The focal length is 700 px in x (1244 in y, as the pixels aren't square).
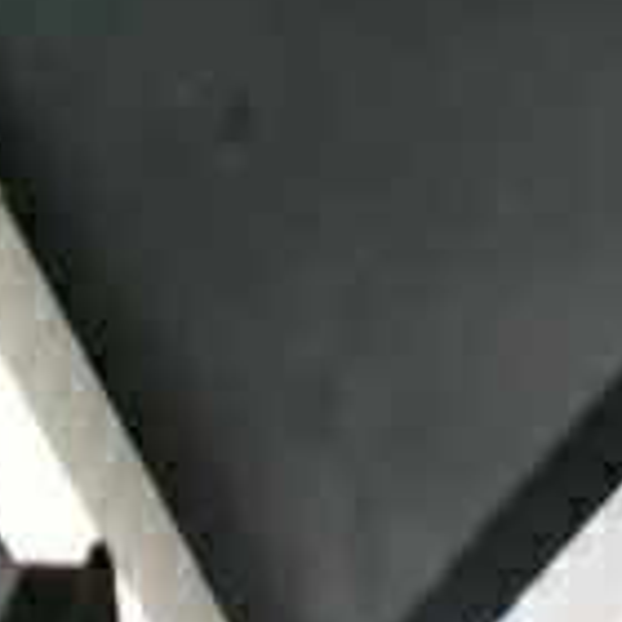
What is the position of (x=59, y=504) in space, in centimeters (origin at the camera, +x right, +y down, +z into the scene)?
(-6.4, 2.7, 18.7)

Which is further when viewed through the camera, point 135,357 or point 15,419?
point 135,357

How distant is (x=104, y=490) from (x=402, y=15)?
10.9 cm

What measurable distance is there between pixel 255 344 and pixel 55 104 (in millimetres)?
67

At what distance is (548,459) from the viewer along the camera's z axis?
21.3cm

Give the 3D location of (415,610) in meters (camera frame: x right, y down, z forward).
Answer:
(0.033, 0.054, 0.225)

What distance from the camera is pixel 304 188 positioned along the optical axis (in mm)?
200

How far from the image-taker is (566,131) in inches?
7.61

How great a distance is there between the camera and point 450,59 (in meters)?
0.191

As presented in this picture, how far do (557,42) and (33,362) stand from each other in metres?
0.149

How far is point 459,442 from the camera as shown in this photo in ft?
0.700

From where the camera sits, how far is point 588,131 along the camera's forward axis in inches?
7.60

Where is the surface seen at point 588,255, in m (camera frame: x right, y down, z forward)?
(0.081, -0.009, 0.200)

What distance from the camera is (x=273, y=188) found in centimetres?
20.0

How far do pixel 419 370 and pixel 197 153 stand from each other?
0.243 feet

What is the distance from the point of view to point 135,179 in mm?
201

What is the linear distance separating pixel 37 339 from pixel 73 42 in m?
0.046

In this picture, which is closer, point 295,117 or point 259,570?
point 295,117

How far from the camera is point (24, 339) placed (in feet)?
0.626

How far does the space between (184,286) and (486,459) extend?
0.314 feet
